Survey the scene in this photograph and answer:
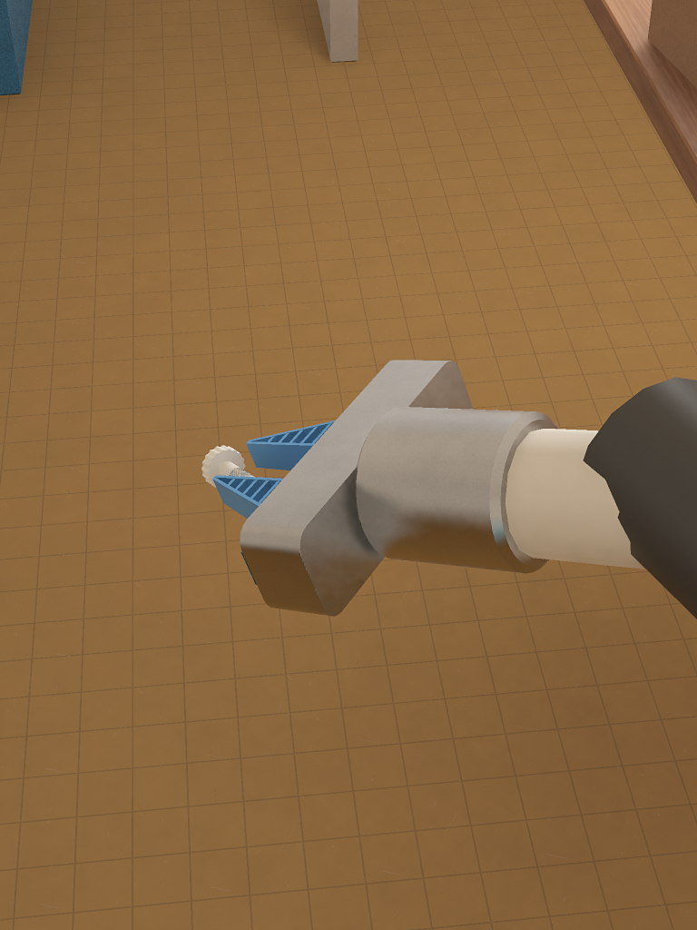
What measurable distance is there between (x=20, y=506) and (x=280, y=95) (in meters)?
1.13

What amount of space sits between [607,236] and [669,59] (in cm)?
106.3

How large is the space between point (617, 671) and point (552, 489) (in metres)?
1.12

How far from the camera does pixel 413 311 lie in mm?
2175

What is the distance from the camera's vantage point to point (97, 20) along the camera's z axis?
2.96m

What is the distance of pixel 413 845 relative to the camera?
4.833 feet

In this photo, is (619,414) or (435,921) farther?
(435,921)

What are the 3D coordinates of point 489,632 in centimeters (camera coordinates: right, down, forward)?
(15.6, 18.5, 169.0)

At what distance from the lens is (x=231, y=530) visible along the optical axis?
5.982 ft

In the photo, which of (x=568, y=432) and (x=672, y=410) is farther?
(x=568, y=432)

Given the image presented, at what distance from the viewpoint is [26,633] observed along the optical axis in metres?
1.70

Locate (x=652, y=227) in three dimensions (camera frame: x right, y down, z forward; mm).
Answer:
(465, -363, 2344)

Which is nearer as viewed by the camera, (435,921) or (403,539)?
(403,539)

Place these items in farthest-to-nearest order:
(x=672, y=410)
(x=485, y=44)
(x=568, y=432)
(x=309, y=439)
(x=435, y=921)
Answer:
(x=485, y=44)
(x=435, y=921)
(x=309, y=439)
(x=568, y=432)
(x=672, y=410)

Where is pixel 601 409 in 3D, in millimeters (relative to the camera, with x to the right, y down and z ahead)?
(330, -73, 1997)

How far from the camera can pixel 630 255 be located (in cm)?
228.3

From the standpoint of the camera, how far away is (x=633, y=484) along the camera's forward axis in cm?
53.8

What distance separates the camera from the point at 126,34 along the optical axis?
290.2 cm

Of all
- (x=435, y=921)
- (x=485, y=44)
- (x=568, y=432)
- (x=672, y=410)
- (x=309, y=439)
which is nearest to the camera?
(x=672, y=410)

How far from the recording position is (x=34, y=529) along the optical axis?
5.999 ft

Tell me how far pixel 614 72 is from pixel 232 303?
0.98 metres

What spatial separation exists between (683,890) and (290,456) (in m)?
0.92

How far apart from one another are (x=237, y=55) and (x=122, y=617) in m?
1.45
